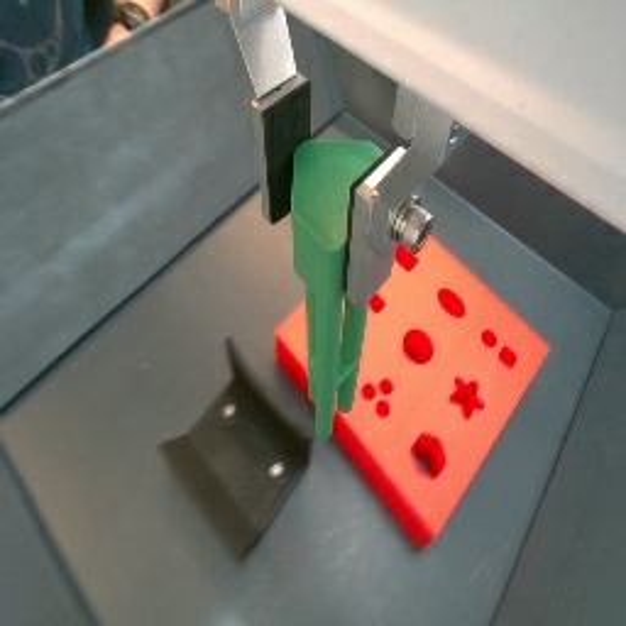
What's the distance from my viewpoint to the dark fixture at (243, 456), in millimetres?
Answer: 420 millimetres.
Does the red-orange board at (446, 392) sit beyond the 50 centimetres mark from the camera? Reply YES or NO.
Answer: NO.
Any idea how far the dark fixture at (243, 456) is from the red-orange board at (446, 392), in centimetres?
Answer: 22.8 centimetres.
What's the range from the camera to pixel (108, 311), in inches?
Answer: 19.3 inches.
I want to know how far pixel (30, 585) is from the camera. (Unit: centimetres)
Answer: 34.3 centimetres.
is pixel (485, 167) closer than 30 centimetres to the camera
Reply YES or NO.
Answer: NO.
